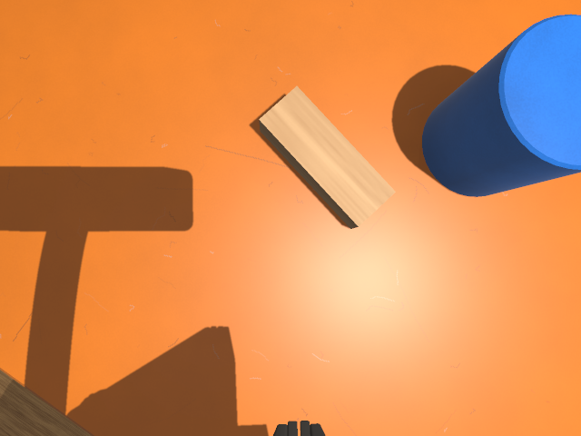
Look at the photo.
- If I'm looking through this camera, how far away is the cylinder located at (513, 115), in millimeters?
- It's 152 mm away.
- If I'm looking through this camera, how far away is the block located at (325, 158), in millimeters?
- It's 209 mm away.
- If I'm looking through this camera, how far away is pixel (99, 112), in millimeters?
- It's 226 mm away.
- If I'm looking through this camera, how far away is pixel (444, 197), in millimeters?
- It's 232 mm away.
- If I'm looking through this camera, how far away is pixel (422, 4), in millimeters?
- It's 240 mm away.
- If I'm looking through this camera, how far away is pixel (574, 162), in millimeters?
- It's 152 mm away.
